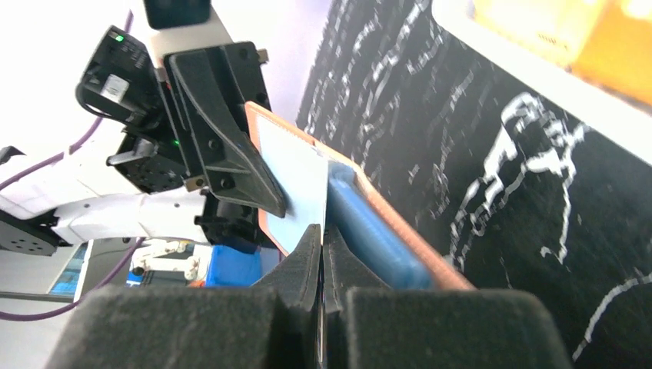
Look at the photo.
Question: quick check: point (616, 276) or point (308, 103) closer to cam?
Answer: point (616, 276)

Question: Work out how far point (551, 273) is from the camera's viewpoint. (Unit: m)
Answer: about 0.149 m

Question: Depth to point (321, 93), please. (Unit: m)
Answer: about 0.592 m

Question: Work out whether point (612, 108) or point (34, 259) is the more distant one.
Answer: point (34, 259)

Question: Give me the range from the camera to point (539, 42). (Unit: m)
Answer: about 0.152 m

